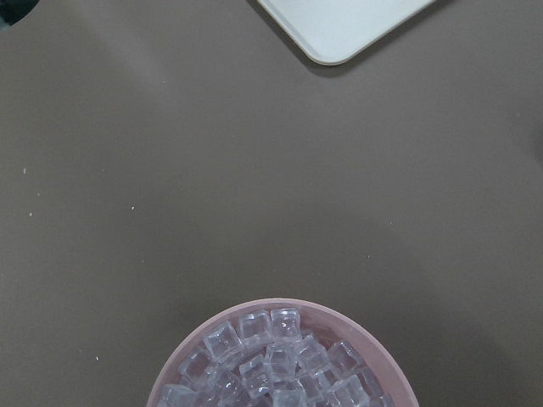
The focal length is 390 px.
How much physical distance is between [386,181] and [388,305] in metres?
0.13

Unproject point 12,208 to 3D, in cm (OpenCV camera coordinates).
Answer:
(-29.5, 0.3, 44.6)

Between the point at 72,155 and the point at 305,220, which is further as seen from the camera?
the point at 72,155

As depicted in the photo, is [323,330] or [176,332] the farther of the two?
[176,332]

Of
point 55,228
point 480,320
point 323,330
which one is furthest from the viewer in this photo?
point 55,228

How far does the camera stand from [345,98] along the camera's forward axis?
448 millimetres

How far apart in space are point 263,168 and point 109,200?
6.90 inches

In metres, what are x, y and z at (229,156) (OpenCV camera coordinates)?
(-0.047, -0.055, 0.440)

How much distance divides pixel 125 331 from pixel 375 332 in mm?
246

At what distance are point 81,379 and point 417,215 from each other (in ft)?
1.22

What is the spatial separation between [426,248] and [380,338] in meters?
0.10

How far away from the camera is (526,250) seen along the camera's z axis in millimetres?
383

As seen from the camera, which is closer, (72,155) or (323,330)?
(323,330)

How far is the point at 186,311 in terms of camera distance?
0.40 m

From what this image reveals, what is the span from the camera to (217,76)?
471 mm

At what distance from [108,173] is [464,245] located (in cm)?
38.8

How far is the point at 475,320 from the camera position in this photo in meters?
0.37

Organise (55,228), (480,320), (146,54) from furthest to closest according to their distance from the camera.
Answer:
(146,54), (55,228), (480,320)

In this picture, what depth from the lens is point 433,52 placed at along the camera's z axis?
454 mm

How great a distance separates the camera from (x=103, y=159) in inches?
17.85

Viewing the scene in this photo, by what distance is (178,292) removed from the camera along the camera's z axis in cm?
40.3

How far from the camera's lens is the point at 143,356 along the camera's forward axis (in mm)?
388

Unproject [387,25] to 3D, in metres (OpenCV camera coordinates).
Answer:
(0.137, -0.213, 0.467)
